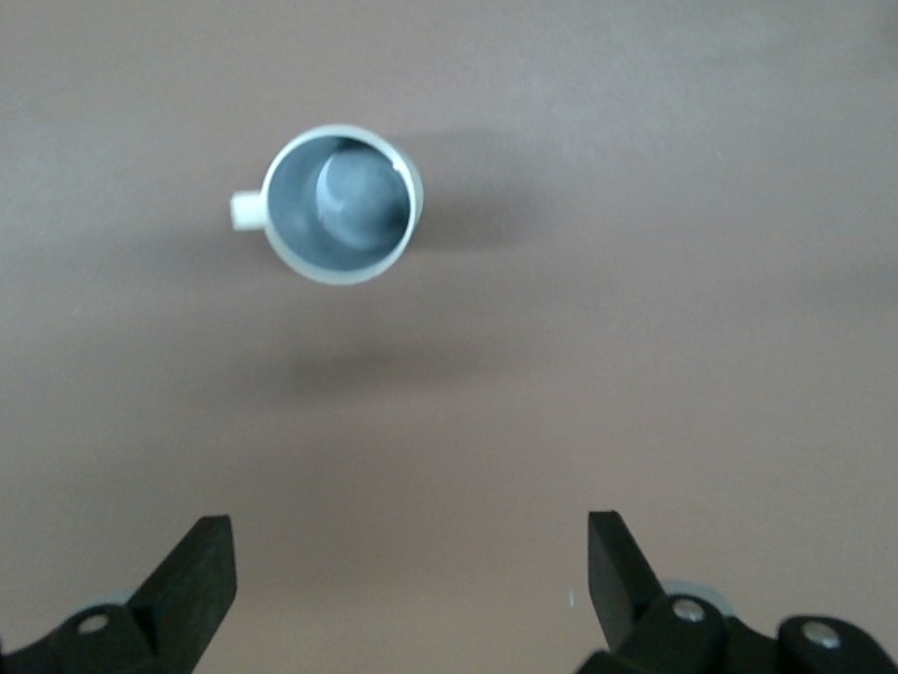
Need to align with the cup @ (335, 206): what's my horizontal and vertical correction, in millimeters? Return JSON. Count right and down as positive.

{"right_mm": -67, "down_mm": -95}

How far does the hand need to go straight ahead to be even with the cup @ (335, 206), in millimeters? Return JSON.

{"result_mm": 266}

